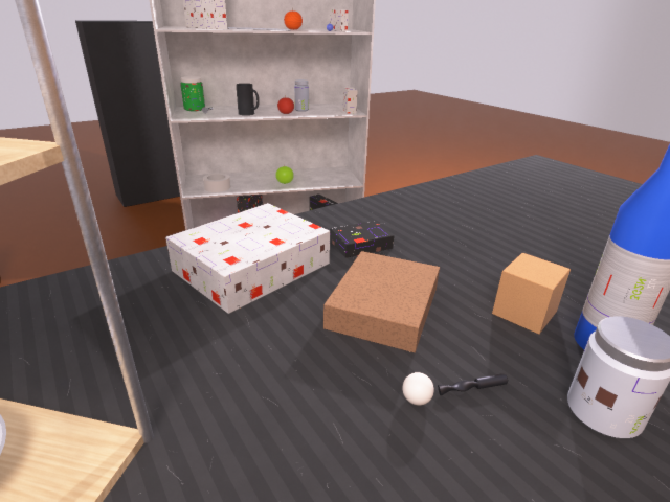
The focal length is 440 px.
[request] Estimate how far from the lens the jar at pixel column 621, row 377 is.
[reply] 41.5 centimetres
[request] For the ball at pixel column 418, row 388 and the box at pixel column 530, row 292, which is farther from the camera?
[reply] The box
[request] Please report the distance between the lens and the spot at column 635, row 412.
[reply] 42.5 centimetres
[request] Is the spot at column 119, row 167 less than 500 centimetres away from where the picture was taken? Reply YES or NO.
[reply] YES
